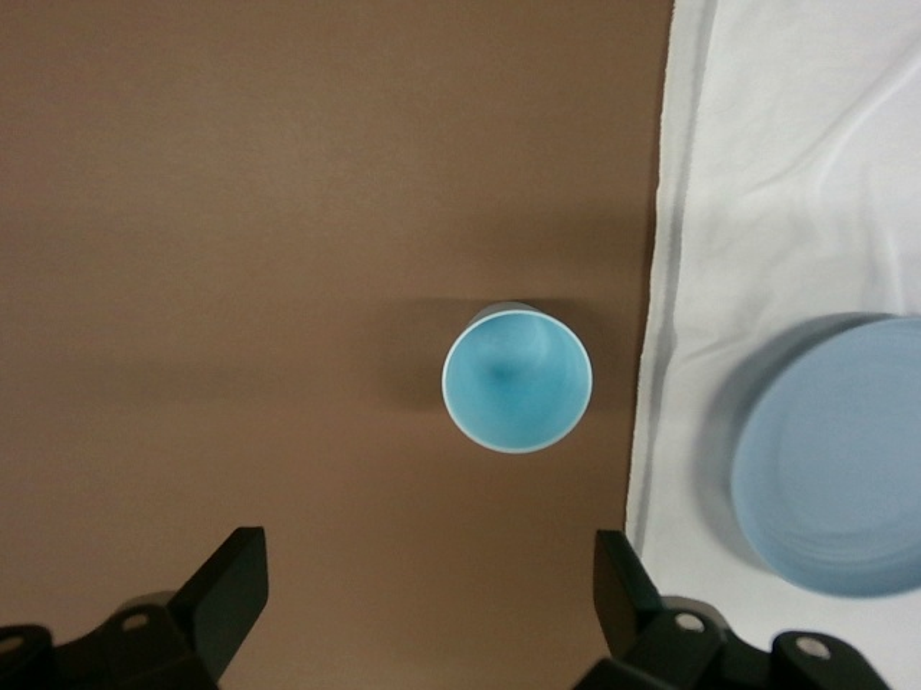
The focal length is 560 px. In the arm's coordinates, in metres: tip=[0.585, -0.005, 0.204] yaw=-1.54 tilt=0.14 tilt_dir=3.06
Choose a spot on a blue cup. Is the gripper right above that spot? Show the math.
Blue cup: pixel (515, 374)
Spot straight below the gripper: (448, 419)
Error right in the picture ≈ 0.041 m
Error up in the picture ≈ 0.002 m
Picture right, in the arm's axes = (cos(yaw), sin(yaw)) = (cos(-1.54), sin(-1.54)) = (0.031, -1.000)
Picture up, in the arm's axes = (-sin(yaw), cos(yaw)) = (1.000, 0.031)
Move = error right × picture right + error up × picture up = 0.041 × (0.031, -1.000) + 0.002 × (1.000, 0.031) = (0.003, -0.041) m
Goal = tip + move = (0.585, -0.005) + (0.003, -0.041) = (0.588, -0.046) m
Distance to move = √(0.003² + (-0.041)²) = 0.041 m
Lined up (within 0.02 m)? 0.041 ≥ 0.02, so no
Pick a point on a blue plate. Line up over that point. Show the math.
Blue plate: pixel (826, 467)
Spot straight below the gripper: (448, 419)
Error right in the picture ≈ 0.252 m
Error up in the picture ≈ -0.070 m
Picture right, in the arm's axes = (cos(yaw), sin(yaw)) = (cos(-1.54), sin(-1.54)) = (0.031, -1.000)
Picture up, in the arm's axes = (-sin(yaw), cos(yaw)) = (1.000, 0.031)
Move = error right × picture right + error up × picture up = 0.252 × (0.031, -1.000) + (-0.070) × (1.000, 0.031) = (-0.062, -0.254) m
Goal = tip + move = (0.585, -0.005) + (-0.062, -0.254) = (0.523, -0.259) m
Distance to move = √((-0.062)² + (-0.254)²) = 0.261 m
Lined up before the move (within 0.02 m)? 0.261 ≥ 0.02, so no
